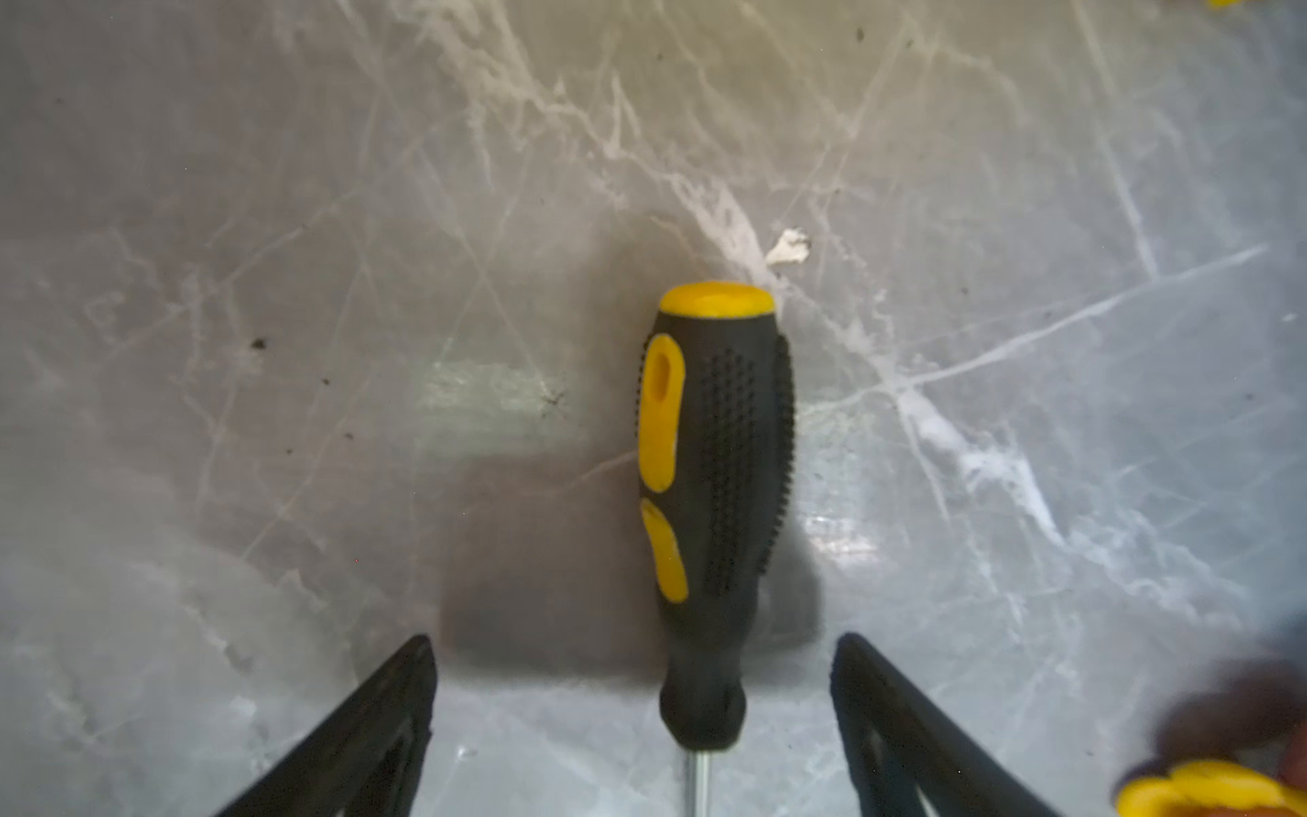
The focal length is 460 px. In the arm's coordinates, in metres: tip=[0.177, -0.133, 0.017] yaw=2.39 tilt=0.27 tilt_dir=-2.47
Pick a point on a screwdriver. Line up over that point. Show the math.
Screwdriver: pixel (713, 495)
Where the gripper would land: (636, 635)
Error right in the picture ≈ 0.011 m
Error up in the picture ≈ 0.041 m
Picture right, in the arm's axes = (cos(yaw), sin(yaw)) = (cos(2.39), sin(2.39)) = (-0.731, 0.683)
Picture up, in the arm's axes = (-sin(yaw), cos(yaw)) = (-0.683, -0.731)
Move = error right · picture right + error up · picture up = 0.011 · (-0.731, 0.683) + 0.041 · (-0.683, -0.731) = (-0.036, -0.022) m
Goal = tip + move = (0.177, -0.133) + (-0.036, -0.022) = (0.141, -0.155) m
Distance to move = √((-0.036)² + (-0.022)²) = 0.042 m
Lined up before the move (within 0.02 m)? 0.042 ≥ 0.02, so no
